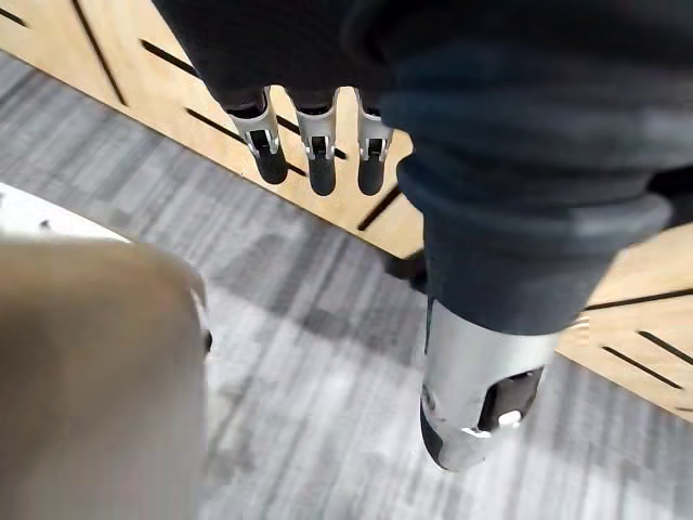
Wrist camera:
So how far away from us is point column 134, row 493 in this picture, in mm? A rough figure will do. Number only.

139

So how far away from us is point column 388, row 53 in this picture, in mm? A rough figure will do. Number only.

61

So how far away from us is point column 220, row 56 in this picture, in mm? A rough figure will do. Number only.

80

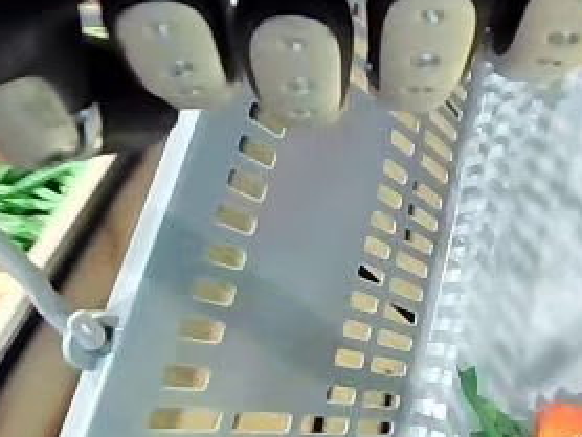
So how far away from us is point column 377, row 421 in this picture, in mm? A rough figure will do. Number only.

281

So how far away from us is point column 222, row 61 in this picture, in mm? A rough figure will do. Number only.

88

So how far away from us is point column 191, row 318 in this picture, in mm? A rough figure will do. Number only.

199

